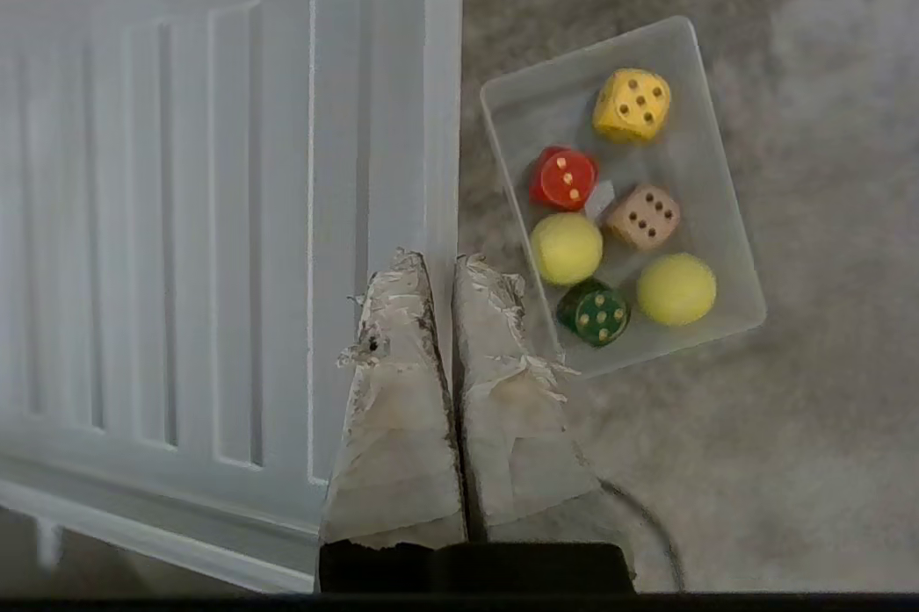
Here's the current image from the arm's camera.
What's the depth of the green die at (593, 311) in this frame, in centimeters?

51.2 cm

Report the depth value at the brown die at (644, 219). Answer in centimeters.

50.0 cm

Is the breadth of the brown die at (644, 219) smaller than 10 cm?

Yes

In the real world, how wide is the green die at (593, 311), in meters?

0.060 m

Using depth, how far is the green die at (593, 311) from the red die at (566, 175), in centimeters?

12.4 cm

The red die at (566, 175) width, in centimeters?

5.3 cm

